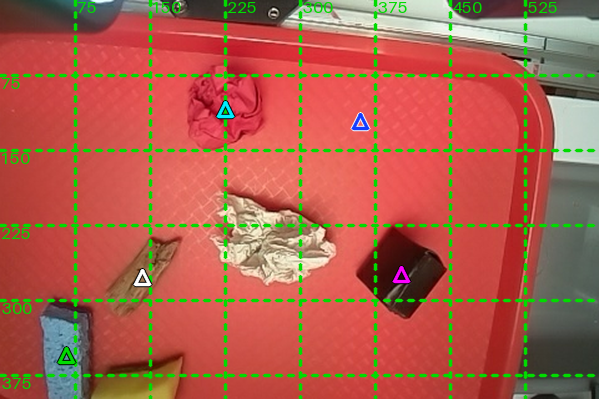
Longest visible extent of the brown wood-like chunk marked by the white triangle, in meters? approximately 0.06 metres
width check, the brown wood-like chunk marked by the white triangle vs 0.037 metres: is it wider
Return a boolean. false
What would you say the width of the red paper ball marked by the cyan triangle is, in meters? approximately 0.05 metres
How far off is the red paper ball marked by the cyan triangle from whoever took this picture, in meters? approximately 0.26 metres
